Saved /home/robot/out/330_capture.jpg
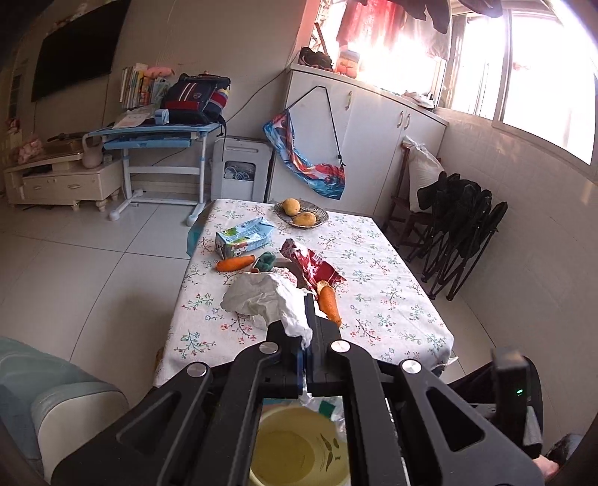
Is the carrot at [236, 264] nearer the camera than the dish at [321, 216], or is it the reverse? The carrot.
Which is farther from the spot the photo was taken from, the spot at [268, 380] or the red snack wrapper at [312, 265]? The red snack wrapper at [312, 265].
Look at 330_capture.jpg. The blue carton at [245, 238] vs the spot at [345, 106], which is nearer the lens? The blue carton at [245, 238].
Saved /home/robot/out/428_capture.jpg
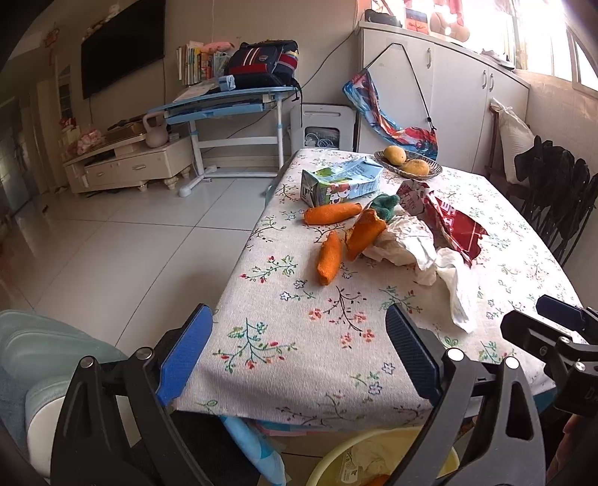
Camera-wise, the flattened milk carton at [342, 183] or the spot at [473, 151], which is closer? The flattened milk carton at [342, 183].
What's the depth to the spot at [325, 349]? About 150 mm.
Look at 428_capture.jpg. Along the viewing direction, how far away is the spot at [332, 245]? About 217 mm.
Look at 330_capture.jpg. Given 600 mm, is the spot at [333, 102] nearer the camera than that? No.
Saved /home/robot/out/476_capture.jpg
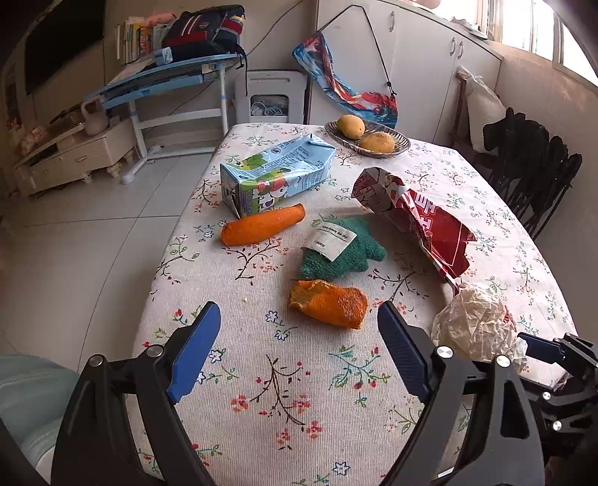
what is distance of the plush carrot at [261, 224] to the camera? About 188 mm.
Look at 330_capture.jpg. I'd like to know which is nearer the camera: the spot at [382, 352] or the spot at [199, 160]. The spot at [382, 352].
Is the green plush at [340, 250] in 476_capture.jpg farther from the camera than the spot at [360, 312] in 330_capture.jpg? No.
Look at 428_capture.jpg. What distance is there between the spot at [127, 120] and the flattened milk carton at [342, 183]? About 1898 mm.
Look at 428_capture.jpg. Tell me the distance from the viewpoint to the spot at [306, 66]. About 1122 mm.
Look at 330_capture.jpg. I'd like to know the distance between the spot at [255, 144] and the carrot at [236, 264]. About 1087 mm.
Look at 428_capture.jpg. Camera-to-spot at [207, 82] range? About 1032 mm.
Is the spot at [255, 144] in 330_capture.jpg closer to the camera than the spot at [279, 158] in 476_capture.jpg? No.
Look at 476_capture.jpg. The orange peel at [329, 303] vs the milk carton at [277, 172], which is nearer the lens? The orange peel.
